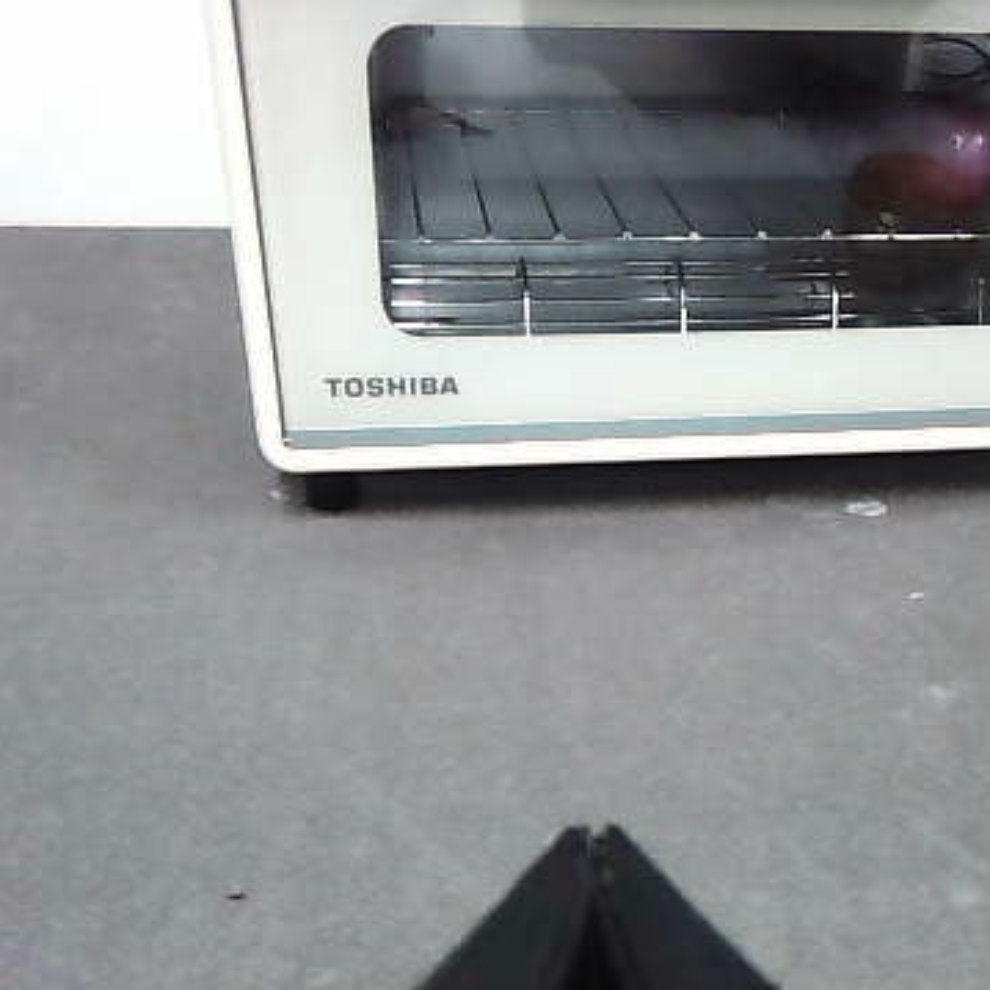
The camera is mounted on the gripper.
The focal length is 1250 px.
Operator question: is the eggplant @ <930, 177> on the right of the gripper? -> Yes
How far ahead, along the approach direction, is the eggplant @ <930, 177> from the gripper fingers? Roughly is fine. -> Roughly 12 inches
